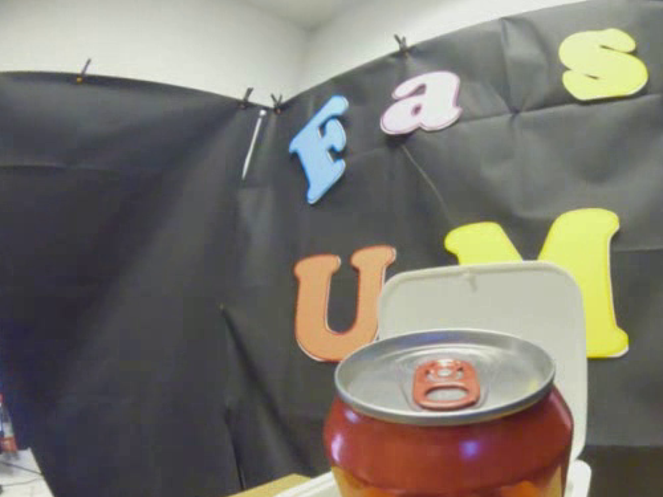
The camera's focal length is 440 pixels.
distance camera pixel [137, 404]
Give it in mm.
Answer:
1042 millimeters from the camera.
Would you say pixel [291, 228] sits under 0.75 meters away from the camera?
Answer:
No
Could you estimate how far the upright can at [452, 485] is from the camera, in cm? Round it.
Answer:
It's 7 centimeters away.
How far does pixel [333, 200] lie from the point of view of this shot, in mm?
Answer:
Somewhere near 1165 millimeters.
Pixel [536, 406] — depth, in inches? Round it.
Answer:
Around 3 inches.
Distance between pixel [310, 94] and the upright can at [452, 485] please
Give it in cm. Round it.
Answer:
Looks like 152 centimeters.
